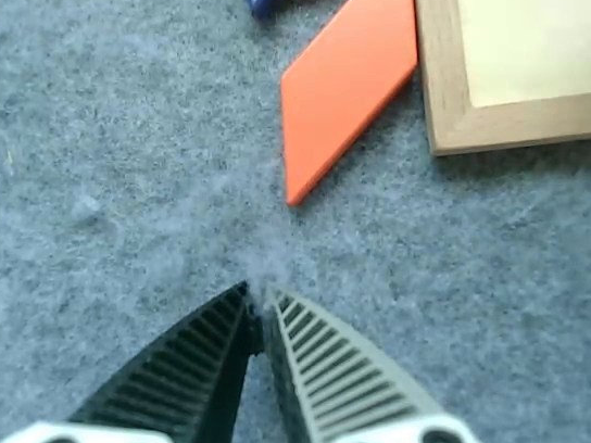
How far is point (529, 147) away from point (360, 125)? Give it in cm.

4.5

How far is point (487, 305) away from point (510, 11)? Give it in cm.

7.7

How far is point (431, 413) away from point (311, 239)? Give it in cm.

6.3

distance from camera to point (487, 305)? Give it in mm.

129

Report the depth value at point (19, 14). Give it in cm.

14.8

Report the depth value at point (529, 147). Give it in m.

0.130

